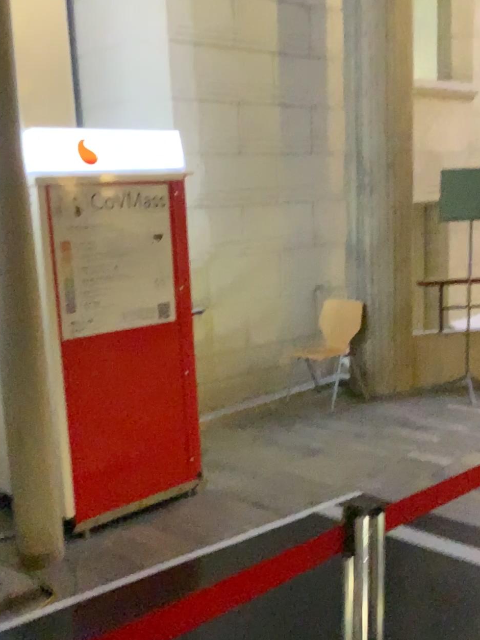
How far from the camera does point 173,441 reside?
15.1 ft

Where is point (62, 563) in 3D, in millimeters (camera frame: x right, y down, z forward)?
(-842, 1156, 3827)

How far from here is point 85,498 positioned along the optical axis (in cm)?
420

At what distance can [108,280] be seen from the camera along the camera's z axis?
4204 millimetres

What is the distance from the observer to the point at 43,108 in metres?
4.34

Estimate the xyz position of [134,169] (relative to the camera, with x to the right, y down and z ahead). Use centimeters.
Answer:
(-54, -77, 423)

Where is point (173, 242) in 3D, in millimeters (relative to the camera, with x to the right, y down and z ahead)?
(-364, -424, 4481)

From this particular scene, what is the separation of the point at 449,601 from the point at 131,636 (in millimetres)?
2573

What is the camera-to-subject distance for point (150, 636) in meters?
0.96

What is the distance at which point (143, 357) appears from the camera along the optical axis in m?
4.42

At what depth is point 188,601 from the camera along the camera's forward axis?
101 cm

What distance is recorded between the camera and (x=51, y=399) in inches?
150

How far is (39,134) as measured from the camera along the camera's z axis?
3.94 m
